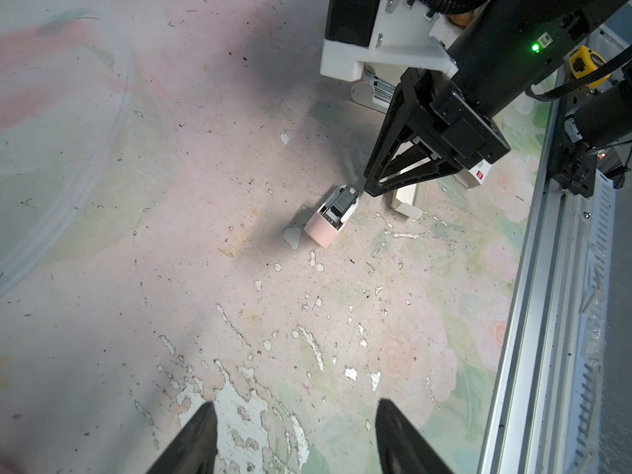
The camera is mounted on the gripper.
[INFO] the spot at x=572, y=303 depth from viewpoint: 13.4 in.
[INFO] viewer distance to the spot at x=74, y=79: 9.1 in.
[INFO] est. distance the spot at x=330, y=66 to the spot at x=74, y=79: 8.9 in.
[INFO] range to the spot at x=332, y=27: 7.2 in.
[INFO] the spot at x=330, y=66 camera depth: 7.7 in.
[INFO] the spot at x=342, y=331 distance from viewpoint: 9.4 in.
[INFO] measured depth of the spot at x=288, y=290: 9.2 in.
